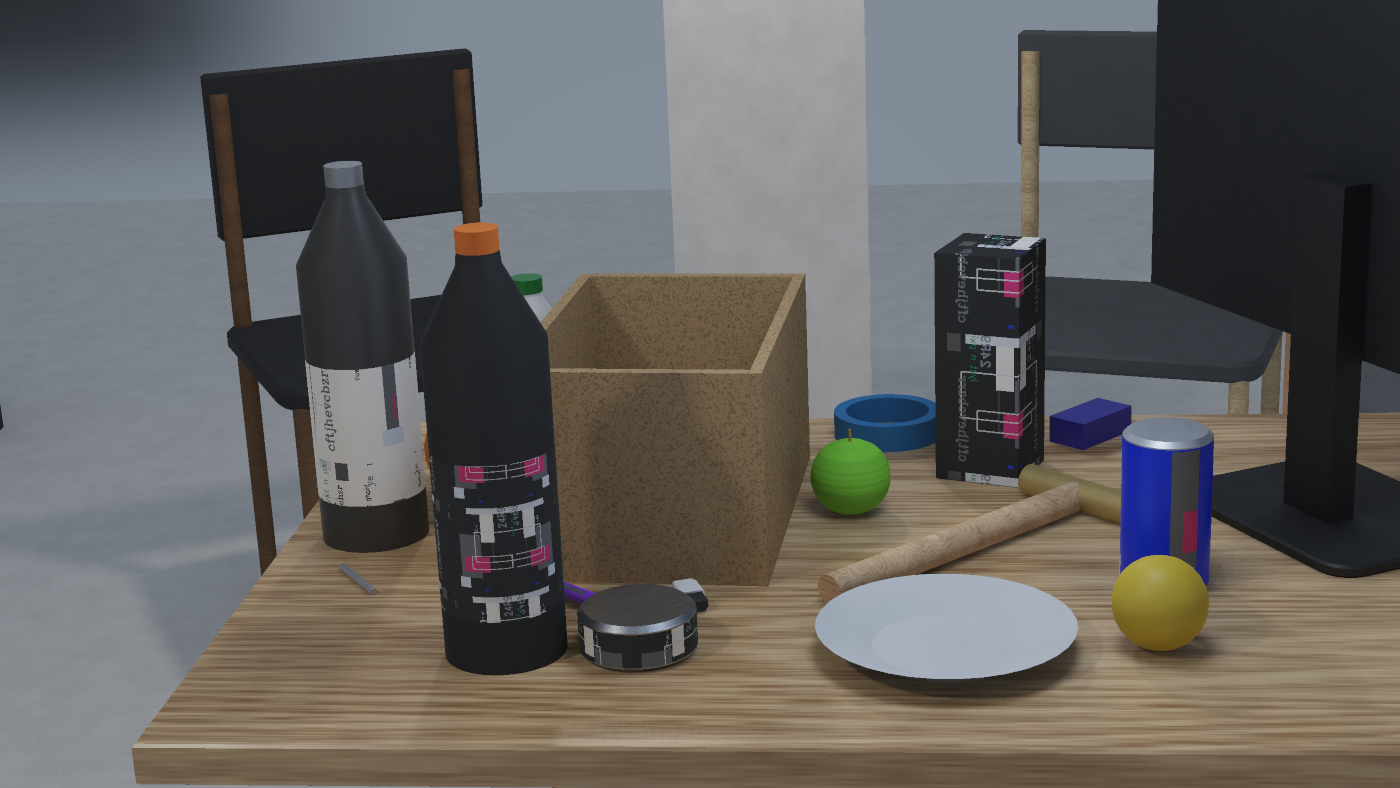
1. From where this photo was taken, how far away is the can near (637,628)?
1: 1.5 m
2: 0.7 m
1
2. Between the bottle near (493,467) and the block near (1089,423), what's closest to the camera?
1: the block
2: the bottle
2
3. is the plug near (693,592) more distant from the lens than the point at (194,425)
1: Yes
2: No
2
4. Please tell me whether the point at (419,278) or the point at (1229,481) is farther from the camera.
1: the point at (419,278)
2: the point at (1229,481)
1
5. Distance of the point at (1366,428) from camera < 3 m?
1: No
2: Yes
2
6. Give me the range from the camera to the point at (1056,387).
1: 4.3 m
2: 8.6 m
1
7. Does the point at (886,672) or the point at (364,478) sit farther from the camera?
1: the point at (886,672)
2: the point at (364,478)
2
